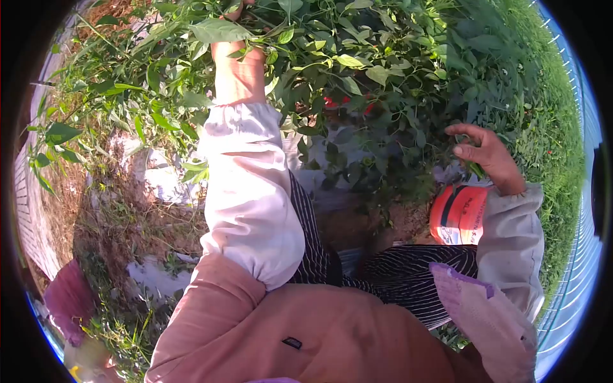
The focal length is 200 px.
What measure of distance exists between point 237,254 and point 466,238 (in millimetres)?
660

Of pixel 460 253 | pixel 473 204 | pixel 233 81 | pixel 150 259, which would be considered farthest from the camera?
pixel 150 259

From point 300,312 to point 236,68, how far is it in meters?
0.298

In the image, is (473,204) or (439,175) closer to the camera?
(473,204)

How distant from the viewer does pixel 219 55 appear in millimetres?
175

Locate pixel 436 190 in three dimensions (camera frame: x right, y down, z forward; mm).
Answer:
(520, -7, 672)

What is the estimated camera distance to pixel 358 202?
64.0 centimetres

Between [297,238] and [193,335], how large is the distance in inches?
6.95

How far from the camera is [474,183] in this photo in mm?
633

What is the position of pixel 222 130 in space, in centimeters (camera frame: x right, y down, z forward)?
(-9.7, -7.1, 20.1)

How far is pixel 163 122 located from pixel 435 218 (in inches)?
35.42

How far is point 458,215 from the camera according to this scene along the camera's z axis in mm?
520

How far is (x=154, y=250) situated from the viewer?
1.986 ft

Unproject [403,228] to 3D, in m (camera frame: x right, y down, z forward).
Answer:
(0.366, 0.138, 0.680)

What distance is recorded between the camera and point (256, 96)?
211mm

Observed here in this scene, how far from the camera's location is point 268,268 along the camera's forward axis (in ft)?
0.677

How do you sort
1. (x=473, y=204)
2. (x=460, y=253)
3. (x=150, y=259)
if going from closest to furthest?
(x=460, y=253) → (x=473, y=204) → (x=150, y=259)

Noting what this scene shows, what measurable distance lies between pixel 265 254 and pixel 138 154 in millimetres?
674

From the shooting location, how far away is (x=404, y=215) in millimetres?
688

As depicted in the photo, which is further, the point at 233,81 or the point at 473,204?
the point at 473,204

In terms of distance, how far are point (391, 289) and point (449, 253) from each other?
15.3 cm

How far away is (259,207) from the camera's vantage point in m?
0.225
